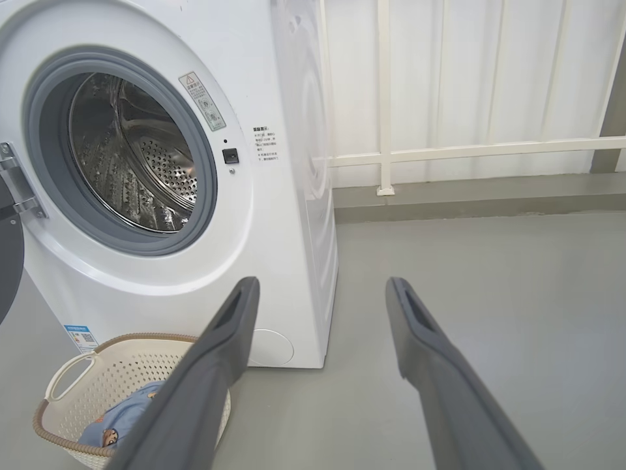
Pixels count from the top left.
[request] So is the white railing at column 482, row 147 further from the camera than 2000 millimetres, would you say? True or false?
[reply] false
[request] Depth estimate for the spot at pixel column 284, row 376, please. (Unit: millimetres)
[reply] It's roughly 661 millimetres from the lens.
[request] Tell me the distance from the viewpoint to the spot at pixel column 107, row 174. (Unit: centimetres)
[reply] I'd estimate 68.6 centimetres.
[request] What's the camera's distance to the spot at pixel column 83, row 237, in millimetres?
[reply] Close to 580 millimetres.
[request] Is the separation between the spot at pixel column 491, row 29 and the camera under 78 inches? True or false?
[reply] true
